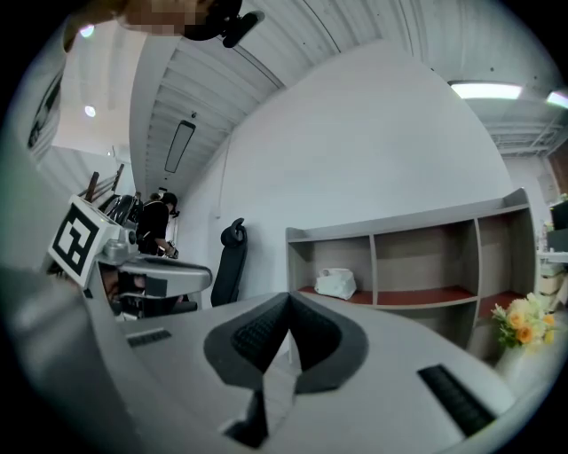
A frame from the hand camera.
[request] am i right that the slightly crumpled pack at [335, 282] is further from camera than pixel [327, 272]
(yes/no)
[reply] no
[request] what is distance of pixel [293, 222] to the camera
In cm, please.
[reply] 68.1
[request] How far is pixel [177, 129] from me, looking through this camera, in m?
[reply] 1.053
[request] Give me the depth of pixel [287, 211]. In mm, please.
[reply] 718
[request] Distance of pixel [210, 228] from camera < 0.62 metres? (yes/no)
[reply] no
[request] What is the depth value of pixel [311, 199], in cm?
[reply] 63.1
